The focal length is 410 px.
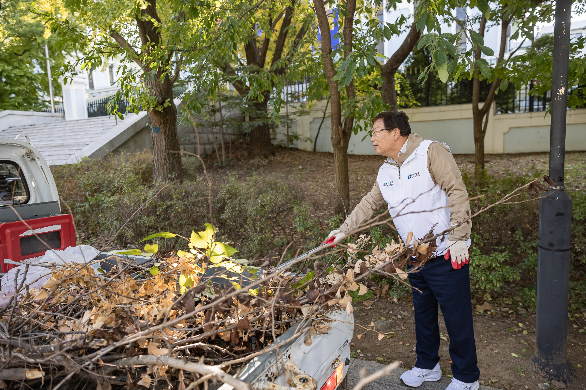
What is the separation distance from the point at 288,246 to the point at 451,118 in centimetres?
1328

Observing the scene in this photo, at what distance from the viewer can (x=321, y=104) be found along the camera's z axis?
15.0 metres

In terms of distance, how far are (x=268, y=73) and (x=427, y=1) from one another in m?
2.81

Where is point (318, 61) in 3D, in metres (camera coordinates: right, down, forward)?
(0.38, -2.01, 6.09)

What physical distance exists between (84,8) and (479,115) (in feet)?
24.8

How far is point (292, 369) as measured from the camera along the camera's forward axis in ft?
5.83

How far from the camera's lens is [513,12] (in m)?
4.91

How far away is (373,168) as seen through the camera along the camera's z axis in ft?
38.2

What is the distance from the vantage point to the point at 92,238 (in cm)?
715

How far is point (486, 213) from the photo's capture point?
4.39m

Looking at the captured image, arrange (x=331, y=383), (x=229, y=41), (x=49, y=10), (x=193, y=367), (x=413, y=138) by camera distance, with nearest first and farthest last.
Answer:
(x=193, y=367)
(x=331, y=383)
(x=413, y=138)
(x=229, y=41)
(x=49, y=10)

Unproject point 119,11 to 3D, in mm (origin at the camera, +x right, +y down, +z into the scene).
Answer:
(-3096, -3269, 7219)

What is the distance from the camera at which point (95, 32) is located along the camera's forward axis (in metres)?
7.70

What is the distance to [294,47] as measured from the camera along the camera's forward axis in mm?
6945

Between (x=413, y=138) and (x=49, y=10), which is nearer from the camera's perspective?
(x=413, y=138)

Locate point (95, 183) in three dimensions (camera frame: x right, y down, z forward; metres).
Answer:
(-4.05, -0.23, 8.33)

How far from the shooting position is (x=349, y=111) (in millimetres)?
5332

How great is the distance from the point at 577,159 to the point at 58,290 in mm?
12012

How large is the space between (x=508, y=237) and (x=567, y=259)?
1328 millimetres

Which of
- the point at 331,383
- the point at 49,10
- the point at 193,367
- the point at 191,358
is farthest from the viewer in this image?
the point at 49,10

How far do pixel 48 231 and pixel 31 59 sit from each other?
23.9 m

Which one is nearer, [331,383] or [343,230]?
[331,383]

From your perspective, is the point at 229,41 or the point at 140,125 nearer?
the point at 229,41
